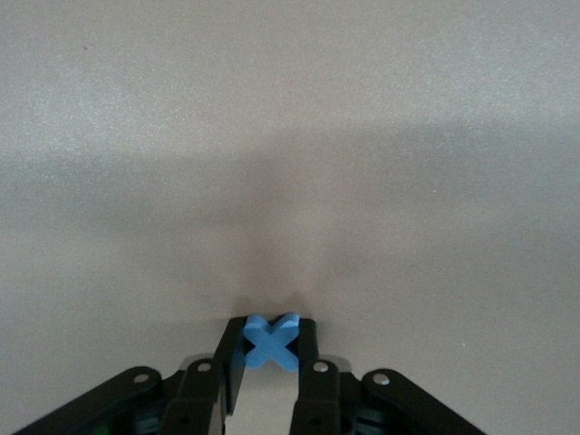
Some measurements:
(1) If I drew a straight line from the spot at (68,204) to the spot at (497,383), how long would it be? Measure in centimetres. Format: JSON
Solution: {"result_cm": 20.6}
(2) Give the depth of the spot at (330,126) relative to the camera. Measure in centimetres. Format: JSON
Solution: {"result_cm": 13.8}
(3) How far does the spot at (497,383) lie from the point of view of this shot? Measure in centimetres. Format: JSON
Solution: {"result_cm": 16.2}
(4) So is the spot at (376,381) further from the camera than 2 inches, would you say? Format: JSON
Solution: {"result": true}
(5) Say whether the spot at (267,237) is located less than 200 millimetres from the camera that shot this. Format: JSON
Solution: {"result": true}
